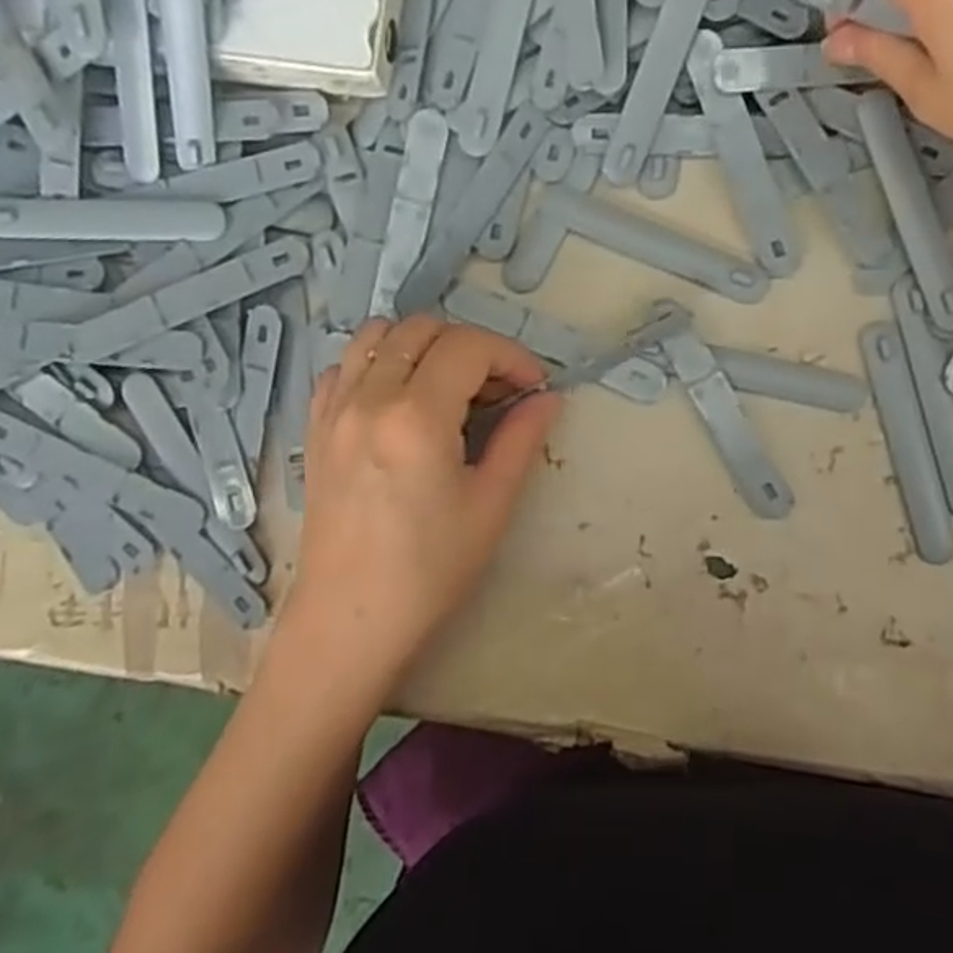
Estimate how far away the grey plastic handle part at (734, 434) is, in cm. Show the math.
Edge pixels: (675, 334), (778, 518)
Actual span: about 8.2 cm
Span in pixels = sqrt((778 - 675)^2 + (518 - 334)^2) = 211 px
Focal length: about 980 px
Distance from the camera = focal length * actual span / span in pixels = 980 * 8.2 / 211 = 38.1 cm
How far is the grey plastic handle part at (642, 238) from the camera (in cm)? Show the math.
Edge pixels: (545, 199), (766, 291)
Actual span: about 9.5 cm
Span in pixels = sqrt((766 - 545)^2 + (291 - 199)^2) = 239 px
Distance from the camera = focal length * actual span / span in pixels = 980 * 9.5 / 239 = 39.0 cm
